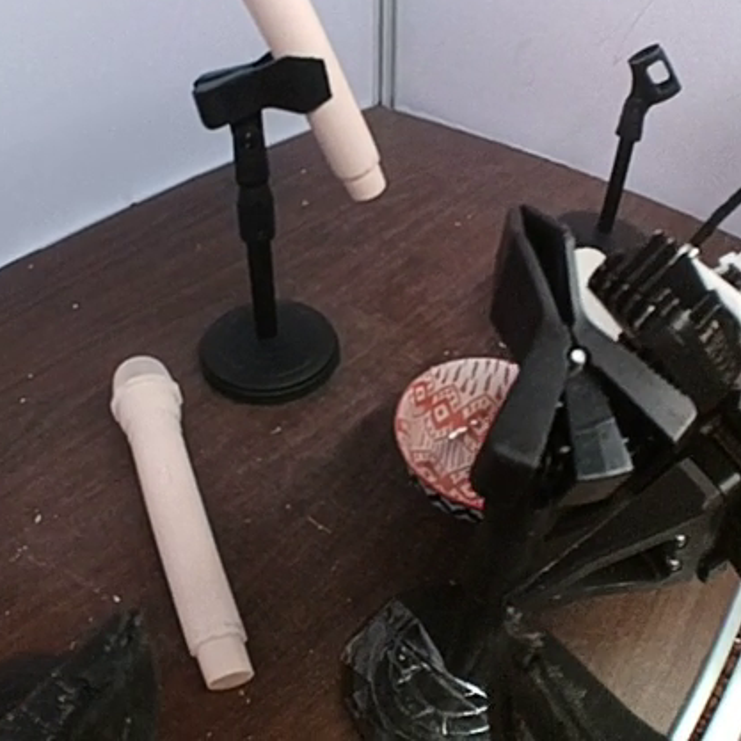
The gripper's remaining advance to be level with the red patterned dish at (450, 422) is 26.6 centimeters.
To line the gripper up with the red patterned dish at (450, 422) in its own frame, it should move 8.5 centimeters to the right and 12.7 centimeters down.
